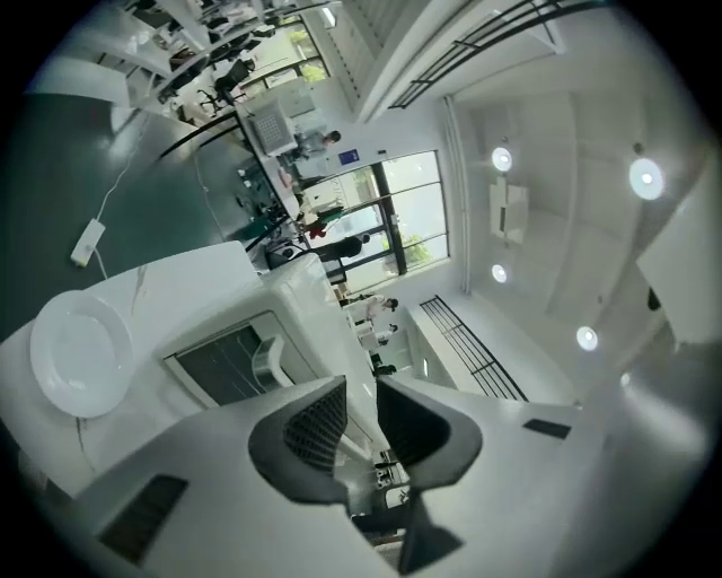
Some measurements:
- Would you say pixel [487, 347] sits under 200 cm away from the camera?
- no
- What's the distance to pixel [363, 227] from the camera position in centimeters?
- 482 cm
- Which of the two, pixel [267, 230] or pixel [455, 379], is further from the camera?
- pixel [455, 379]
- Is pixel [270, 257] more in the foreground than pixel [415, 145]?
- yes
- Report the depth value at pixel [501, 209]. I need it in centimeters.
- 308 cm
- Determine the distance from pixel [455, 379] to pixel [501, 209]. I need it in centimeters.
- 430 cm
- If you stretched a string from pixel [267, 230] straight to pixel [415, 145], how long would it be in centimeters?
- 464 cm
